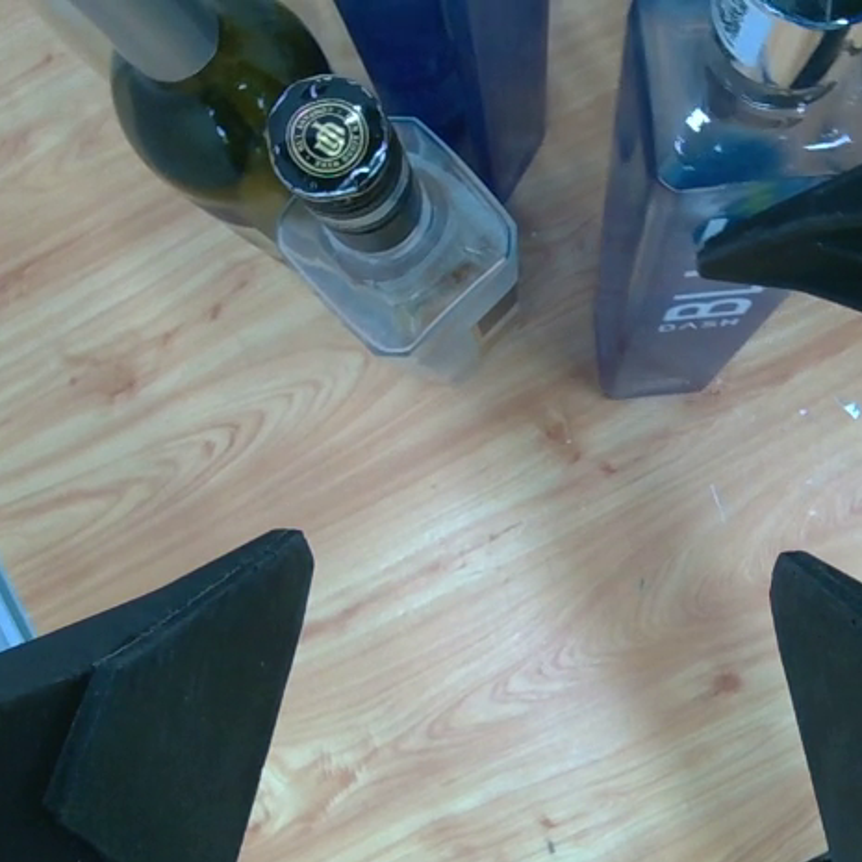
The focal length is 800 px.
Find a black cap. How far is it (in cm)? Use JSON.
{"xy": [338, 156], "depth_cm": 18.0}
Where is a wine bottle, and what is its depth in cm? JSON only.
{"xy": [206, 54], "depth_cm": 23.6}
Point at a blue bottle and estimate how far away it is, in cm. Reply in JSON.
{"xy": [759, 82], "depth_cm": 16.7}
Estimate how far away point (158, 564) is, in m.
0.46
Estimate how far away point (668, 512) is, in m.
0.46
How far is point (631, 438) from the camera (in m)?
0.46
